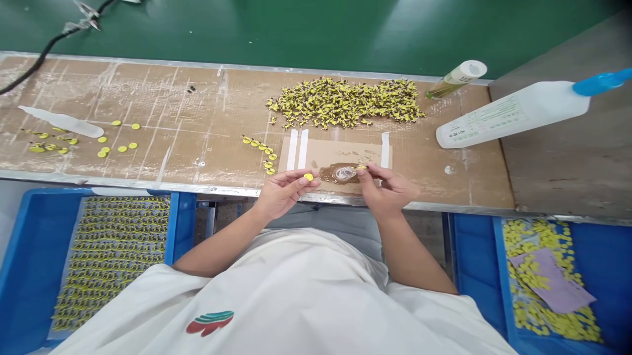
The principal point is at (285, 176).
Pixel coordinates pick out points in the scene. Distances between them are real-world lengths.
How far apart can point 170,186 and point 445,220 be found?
877mm

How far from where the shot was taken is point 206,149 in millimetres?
348

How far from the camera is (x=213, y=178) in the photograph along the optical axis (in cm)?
33.4

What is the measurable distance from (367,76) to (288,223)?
53.4cm

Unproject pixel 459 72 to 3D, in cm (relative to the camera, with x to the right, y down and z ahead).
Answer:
(33.6, -26.7, 29.8)

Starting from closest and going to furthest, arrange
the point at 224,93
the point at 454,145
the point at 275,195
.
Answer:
the point at 275,195
the point at 454,145
the point at 224,93

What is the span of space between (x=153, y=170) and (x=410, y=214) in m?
1.41

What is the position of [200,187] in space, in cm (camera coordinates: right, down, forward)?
(-18.4, 3.2, 33.1)

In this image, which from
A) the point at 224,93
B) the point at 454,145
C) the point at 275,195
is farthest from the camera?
the point at 224,93

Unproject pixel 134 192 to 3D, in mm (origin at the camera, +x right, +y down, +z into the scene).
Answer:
(-545, 77, 554)

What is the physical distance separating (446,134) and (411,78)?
21.6 centimetres

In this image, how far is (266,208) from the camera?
0.27 meters

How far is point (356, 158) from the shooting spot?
33.7 cm

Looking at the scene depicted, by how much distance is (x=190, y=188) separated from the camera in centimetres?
33.2

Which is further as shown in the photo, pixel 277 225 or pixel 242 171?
pixel 277 225

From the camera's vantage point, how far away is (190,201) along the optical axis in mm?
533

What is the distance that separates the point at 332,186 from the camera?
12.86 inches

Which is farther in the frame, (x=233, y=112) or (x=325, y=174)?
(x=233, y=112)

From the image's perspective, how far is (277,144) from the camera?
0.35m

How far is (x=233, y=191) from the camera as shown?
12.98 inches

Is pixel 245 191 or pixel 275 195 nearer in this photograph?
pixel 275 195

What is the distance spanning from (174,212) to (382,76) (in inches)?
28.53

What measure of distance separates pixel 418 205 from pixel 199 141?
0.51 m
